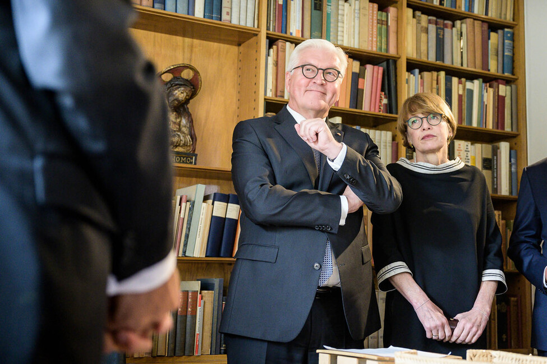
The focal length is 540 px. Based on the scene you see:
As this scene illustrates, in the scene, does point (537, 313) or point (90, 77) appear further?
point (537, 313)

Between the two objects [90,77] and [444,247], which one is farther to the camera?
[444,247]

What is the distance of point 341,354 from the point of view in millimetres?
1242

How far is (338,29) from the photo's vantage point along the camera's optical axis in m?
3.10

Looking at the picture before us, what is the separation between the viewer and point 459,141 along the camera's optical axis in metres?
3.37

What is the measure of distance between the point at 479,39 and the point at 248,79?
63.0 inches

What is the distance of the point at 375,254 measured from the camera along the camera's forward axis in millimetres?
2172

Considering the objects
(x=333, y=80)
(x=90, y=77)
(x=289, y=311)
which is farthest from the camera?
(x=333, y=80)

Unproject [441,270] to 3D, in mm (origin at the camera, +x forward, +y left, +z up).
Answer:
(2111, -654, -344)

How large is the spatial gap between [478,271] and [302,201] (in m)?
0.88

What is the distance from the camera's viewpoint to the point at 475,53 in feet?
11.4

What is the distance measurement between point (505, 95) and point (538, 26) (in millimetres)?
520

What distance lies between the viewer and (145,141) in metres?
0.60

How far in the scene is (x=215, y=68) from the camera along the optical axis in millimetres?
3043

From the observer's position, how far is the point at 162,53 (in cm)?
293

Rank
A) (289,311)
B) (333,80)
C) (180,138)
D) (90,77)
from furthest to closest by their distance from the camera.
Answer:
(180,138)
(333,80)
(289,311)
(90,77)

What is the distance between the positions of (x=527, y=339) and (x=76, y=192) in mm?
3332

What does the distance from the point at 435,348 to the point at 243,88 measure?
1.68 metres

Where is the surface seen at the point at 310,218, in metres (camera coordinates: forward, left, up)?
(1.72, -0.12, -0.12)

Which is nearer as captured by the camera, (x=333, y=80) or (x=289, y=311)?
(x=289, y=311)

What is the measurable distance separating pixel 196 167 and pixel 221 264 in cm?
55

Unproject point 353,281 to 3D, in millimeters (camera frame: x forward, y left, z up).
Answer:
(1779, -261, -325)

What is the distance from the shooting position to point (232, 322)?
1.75 m
